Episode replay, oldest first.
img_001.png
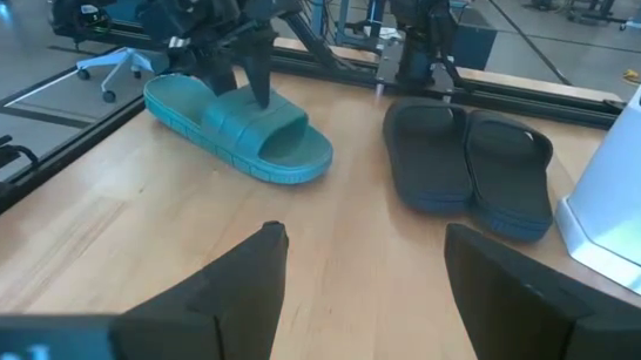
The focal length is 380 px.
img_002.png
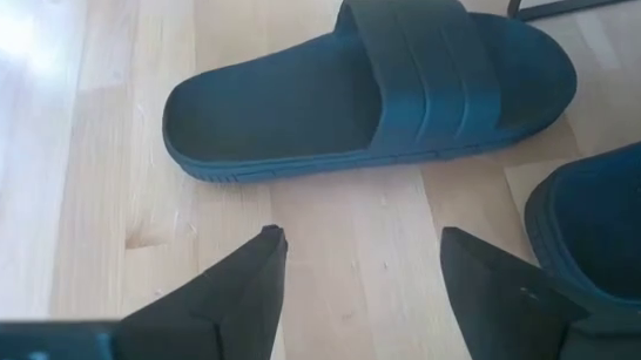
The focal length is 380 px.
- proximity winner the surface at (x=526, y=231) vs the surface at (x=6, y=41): surface at (x=526, y=231)
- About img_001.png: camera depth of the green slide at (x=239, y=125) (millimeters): 386
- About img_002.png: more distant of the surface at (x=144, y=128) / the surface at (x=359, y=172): surface at (x=144, y=128)
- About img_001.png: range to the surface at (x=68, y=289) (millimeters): 277
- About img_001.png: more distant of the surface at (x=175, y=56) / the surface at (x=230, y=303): surface at (x=175, y=56)
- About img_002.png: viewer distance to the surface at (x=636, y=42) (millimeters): 240
